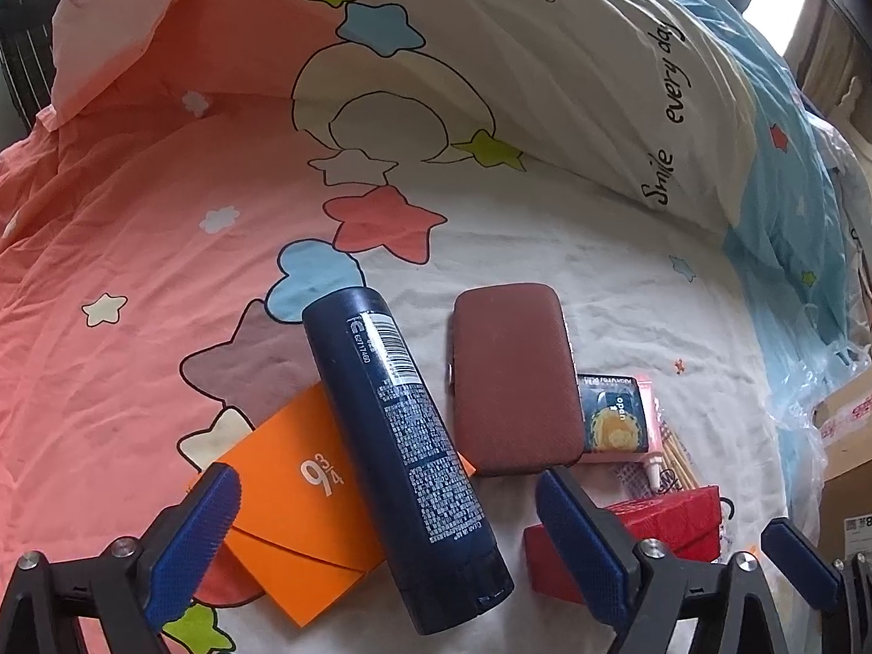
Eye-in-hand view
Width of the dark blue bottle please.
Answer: 4 cm
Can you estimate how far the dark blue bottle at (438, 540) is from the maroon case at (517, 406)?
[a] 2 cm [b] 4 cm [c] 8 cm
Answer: [c] 8 cm
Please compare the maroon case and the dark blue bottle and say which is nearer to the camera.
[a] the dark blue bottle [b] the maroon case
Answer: [a] the dark blue bottle
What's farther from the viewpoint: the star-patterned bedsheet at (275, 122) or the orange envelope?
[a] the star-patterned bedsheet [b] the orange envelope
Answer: [a] the star-patterned bedsheet
